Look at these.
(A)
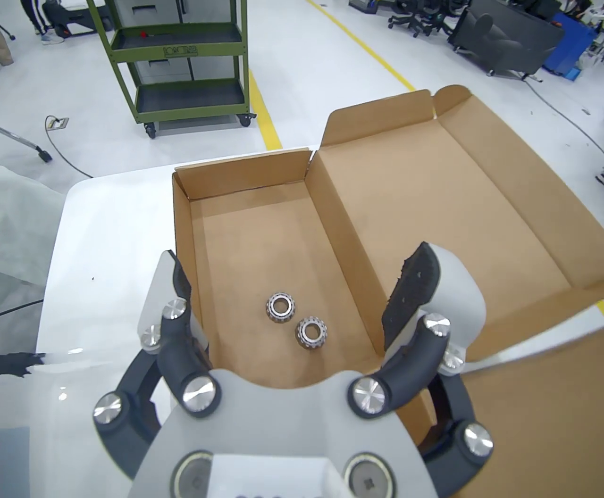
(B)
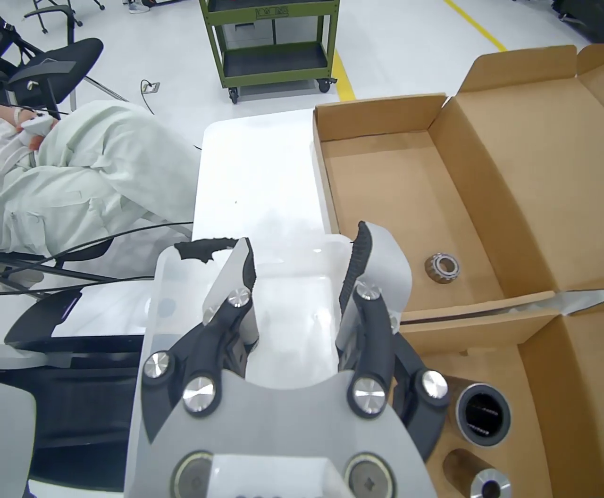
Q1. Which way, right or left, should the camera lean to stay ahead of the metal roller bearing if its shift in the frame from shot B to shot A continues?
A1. left

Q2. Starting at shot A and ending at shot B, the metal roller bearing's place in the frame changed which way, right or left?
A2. right

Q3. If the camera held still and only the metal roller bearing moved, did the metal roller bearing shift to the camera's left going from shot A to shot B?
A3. no

